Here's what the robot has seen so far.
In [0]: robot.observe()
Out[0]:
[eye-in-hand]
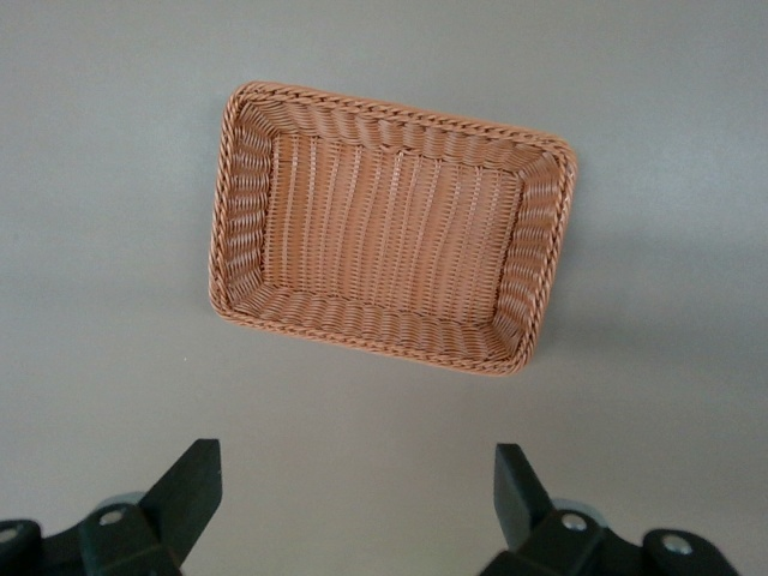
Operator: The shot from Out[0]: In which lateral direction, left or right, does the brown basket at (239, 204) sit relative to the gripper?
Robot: left
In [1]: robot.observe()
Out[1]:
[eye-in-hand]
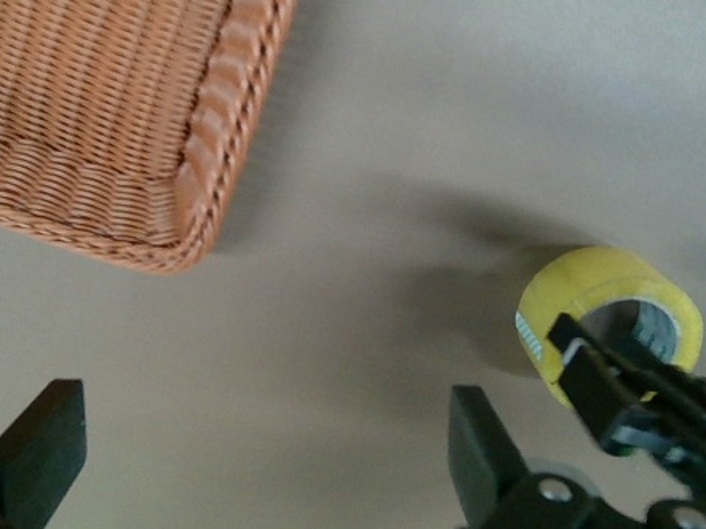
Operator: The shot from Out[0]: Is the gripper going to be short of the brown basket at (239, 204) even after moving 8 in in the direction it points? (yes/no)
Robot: yes
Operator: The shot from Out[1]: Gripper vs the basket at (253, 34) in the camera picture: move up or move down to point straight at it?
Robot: up
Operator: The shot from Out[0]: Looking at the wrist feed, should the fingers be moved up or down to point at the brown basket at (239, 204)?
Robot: up
